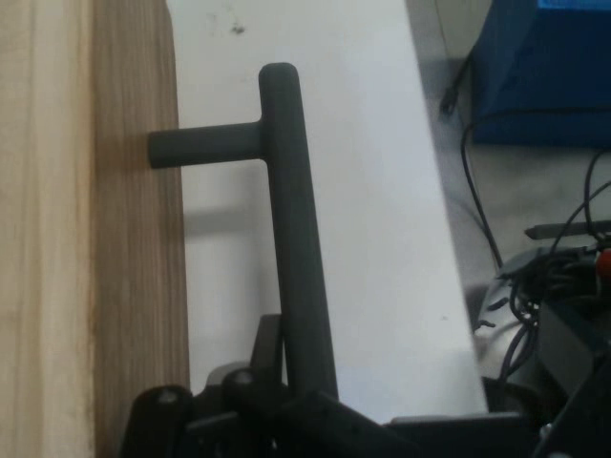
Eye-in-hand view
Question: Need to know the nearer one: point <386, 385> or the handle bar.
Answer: The handle bar

